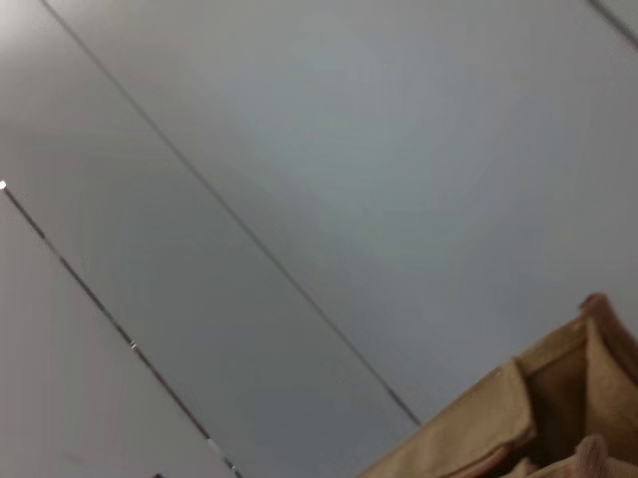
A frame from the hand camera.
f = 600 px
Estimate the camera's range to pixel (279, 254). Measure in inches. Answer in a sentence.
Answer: Looking through the camera, pixel (279, 254) is about 28.6 in away.
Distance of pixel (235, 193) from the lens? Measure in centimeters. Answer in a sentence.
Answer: From the lens, pixel (235, 193) is about 73.4 cm away.
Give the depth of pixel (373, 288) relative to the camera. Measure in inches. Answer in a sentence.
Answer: Relative to the camera, pixel (373, 288) sits at a depth of 26.2 in.
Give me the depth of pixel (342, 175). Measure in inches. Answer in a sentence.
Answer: The distance from the camera to pixel (342, 175) is 25.2 in.
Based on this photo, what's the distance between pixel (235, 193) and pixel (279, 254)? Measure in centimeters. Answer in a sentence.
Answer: The direct distance between pixel (235, 193) and pixel (279, 254) works out to 9.2 cm.
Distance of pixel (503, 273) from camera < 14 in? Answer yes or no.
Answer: No
